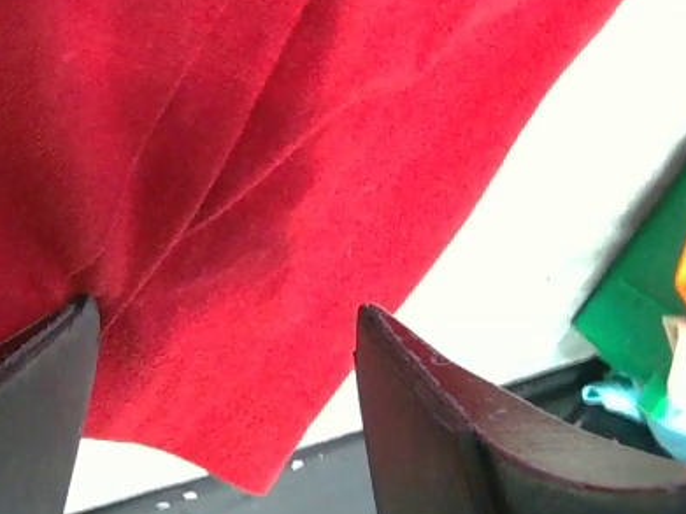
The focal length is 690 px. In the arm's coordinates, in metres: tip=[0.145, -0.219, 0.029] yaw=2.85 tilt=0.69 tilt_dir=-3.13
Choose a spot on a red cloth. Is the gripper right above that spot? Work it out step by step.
Red cloth: pixel (23, 58)
Going straight down, the gripper lands at: (188, 283)
Gap right in the picture ≈ -0.024 m
Gap up in the picture ≈ 0.059 m
Picture right, in the arm's axes = (cos(yaw), sin(yaw)) = (cos(2.85), sin(2.85)) = (-0.958, 0.287)
Picture up, in the arm's axes = (-sin(yaw), cos(yaw)) = (-0.287, -0.958)
Move = gap right × picture right + gap up × picture up = -0.024 × (-0.958, 0.287) + 0.059 × (-0.287, -0.958) = (0.006, -0.063) m
New position = tip + move = (0.145, -0.219) + (0.006, -0.063) = (0.151, -0.282) m
Length of the move = √(0.006² + (-0.063)²) = 0.063 m
Lined up (within 0.02 m)? 0.063 ≥ 0.02, so no
